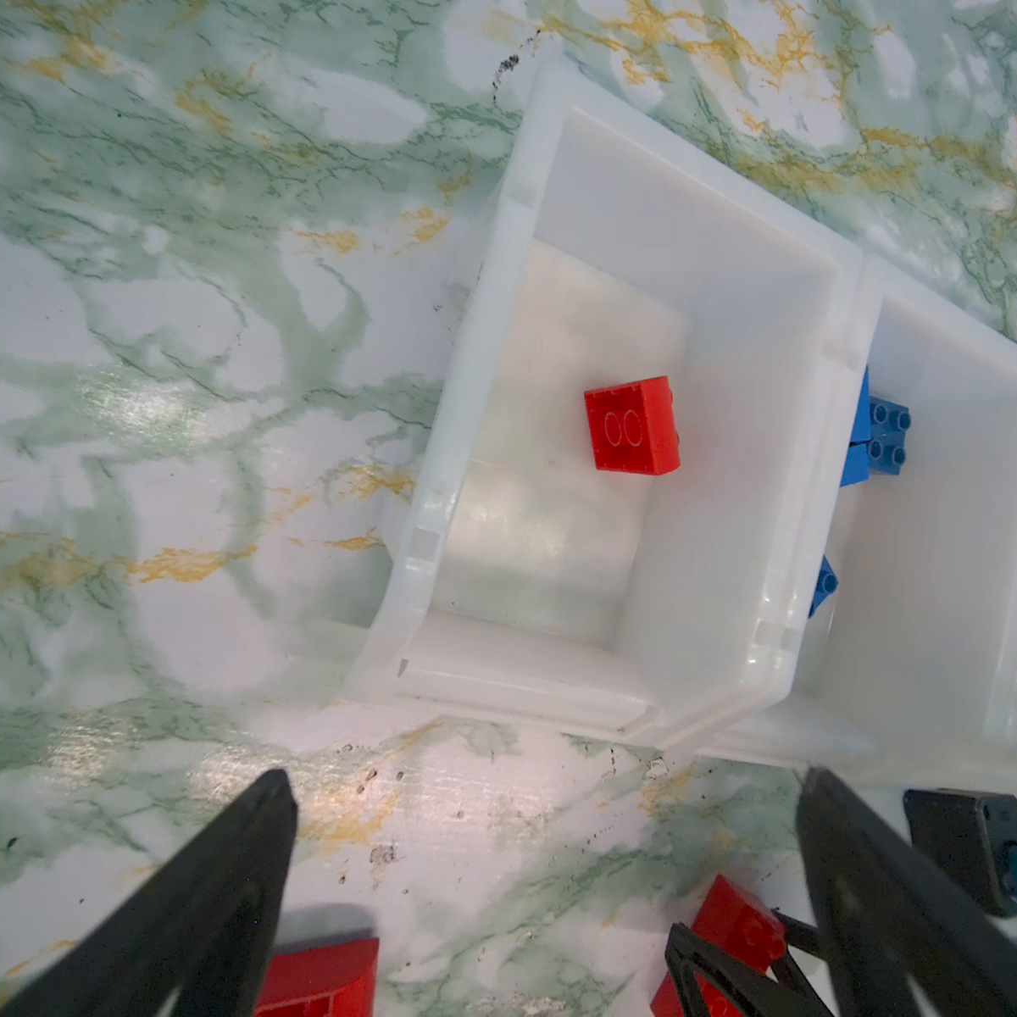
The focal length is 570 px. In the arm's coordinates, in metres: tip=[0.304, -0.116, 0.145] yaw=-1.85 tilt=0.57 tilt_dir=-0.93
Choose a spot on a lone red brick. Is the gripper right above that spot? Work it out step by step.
Lone red brick: pixel (632, 426)
Spot straight below the gripper: (428, 641)
Gap right in the picture ≈ 0.079 m
Gap up in the picture ≈ 0.065 m
Picture right, in the arm's axes = (cos(yaw), sin(yaw)) = (cos(-1.85), sin(-1.85)) = (-0.276, -0.961)
Picture up, in the arm's axes = (-sin(yaw), cos(yaw)) = (0.961, -0.276)
Move = gap right × picture right + gap up × picture up = 0.079 × (-0.276, -0.961) + 0.065 × (0.961, -0.276) = (0.041, -0.094) m
New position = tip + move = (0.304, -0.116) + (0.041, -0.094) = (0.345, -0.210) m
Distance to move = √(0.041² + (-0.094)²) = 0.103 m
Lined up (within 0.02 m)? 0.103 ≥ 0.02, so no
